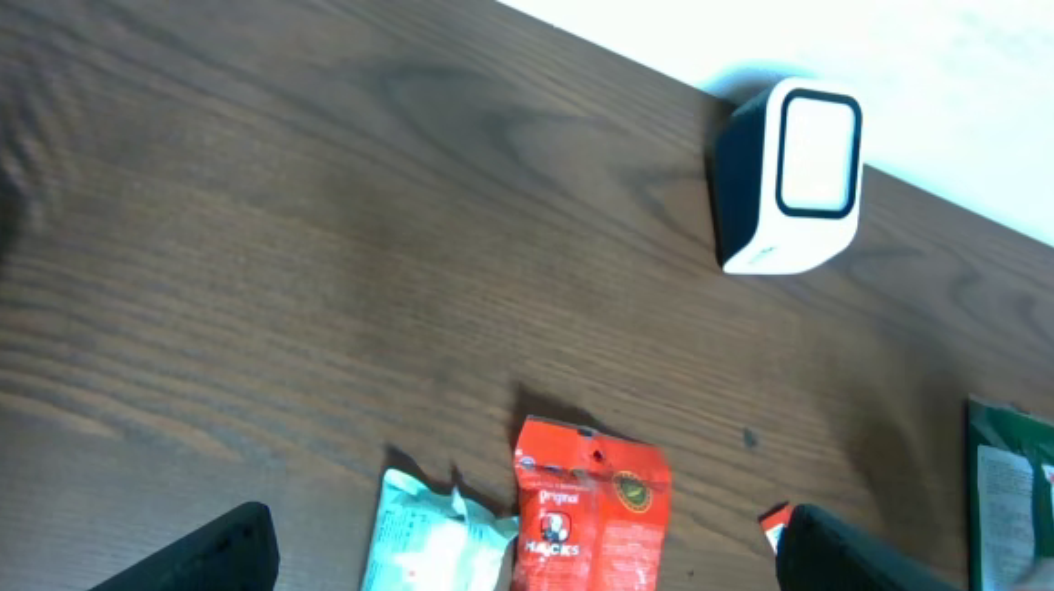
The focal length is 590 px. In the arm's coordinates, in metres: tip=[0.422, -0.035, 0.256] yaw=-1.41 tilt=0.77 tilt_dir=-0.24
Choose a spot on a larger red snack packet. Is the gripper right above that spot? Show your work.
Larger red snack packet: at (594, 475)
Going straight down, the gripper lands at: (356, 491)
Error right in the picture ≈ 0.134 m
Error up in the picture ≈ 0.010 m
Picture right, in the arm's axes = (cos(yaw), sin(yaw)) = (cos(-1.41), sin(-1.41)) = (0.160, -0.987)
Picture up, in the arm's axes = (-sin(yaw), cos(yaw)) = (0.987, 0.160)
Move = error right × picture right + error up × picture up = 0.134 × (0.160, -0.987) + 0.010 × (0.987, 0.160) = (0.031, -0.131) m
Goal = tip + move = (0.422, -0.035) + (0.031, -0.131) = (0.453, -0.166) m
Length of the move = √(0.031² + (-0.131)²) = 0.135 m
Lined up (within 0.02 m)? 0.135 ≥ 0.02, so no
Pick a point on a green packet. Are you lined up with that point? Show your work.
Green packet: at (439, 535)
Going straight down, the gripper lands at: (356, 491)
Error right in the picture ≈ 0.042 m
Error up in the picture ≈ -0.022 m
Picture right, in the arm's axes = (cos(yaw), sin(yaw)) = (cos(-1.41), sin(-1.41)) = (0.160, -0.987)
Picture up, in the arm's axes = (-sin(yaw), cos(yaw)) = (0.987, 0.160)
Move = error right × picture right + error up × picture up = 0.042 × (0.160, -0.987) + (-0.022) × (0.987, 0.160) = (-0.015, -0.045) m
Goal = tip + move = (0.422, -0.035) + (-0.015, -0.045) = (0.407, -0.080) m
Length of the move = √((-0.015)² + (-0.045)²) = 0.047 m
Lined up (within 0.02 m)? 0.047 ≥ 0.02, so no
